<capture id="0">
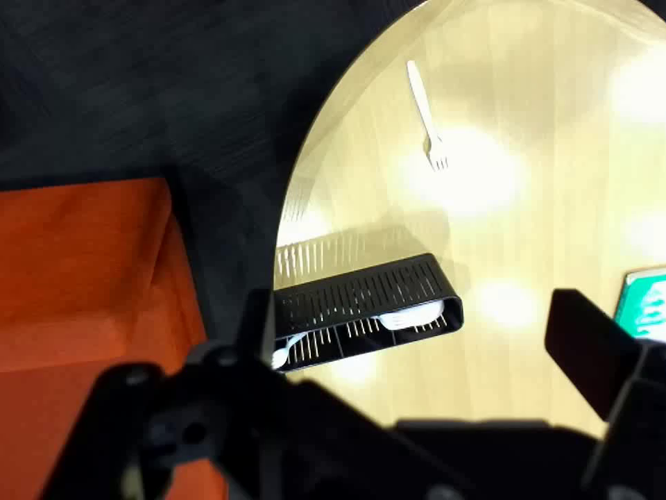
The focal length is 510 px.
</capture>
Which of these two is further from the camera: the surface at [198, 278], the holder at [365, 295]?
The surface at [198, 278] is further.

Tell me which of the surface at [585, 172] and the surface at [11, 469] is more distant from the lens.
The surface at [11, 469], I'd say.

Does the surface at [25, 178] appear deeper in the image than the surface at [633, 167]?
Yep.

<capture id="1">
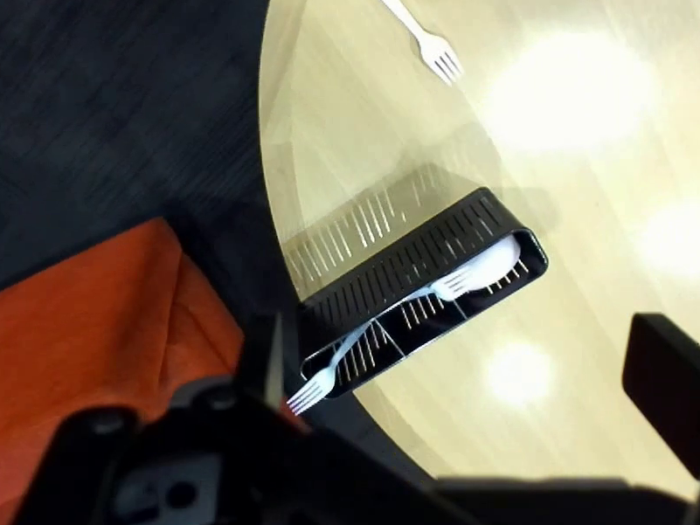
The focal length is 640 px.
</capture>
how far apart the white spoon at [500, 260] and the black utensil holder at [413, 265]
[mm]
Best guess: 84 millimetres.

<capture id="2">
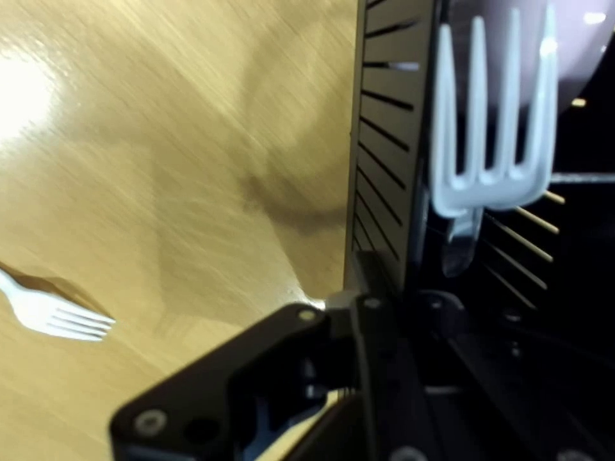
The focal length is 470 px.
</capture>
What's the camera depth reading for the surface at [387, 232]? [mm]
150 millimetres or so.

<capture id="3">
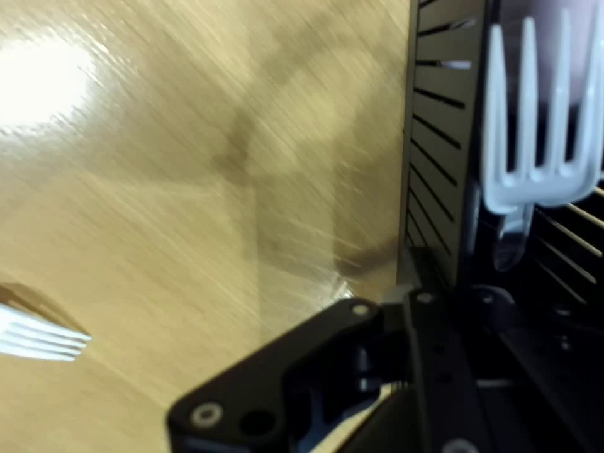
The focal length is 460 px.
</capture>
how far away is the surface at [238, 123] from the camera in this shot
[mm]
I'd say 203 millimetres.

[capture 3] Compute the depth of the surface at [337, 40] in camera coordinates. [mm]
The surface at [337, 40] sits about 191 millimetres away.

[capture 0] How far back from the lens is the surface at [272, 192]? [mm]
The camera is 1276 millimetres from the surface at [272, 192].

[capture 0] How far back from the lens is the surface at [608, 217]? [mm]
743 millimetres, roughly.

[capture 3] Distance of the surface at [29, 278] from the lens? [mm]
Approximately 232 millimetres.

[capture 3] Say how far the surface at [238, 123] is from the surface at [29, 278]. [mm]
Approximately 126 millimetres.

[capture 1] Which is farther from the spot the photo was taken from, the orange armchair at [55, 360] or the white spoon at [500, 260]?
The orange armchair, it's more distant.

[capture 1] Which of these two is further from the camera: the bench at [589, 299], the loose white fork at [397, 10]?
Farther: the bench

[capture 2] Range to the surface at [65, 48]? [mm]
The camera is 225 millimetres from the surface at [65, 48].

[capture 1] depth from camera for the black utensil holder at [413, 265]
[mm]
Around 648 millimetres.

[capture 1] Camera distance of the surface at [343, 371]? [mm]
Maybe 668 millimetres.

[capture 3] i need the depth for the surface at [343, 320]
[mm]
Somewhere near 114 millimetres.

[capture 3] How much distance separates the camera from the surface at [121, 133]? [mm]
About 205 millimetres from the camera.

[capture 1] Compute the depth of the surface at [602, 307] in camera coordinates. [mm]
785 millimetres.

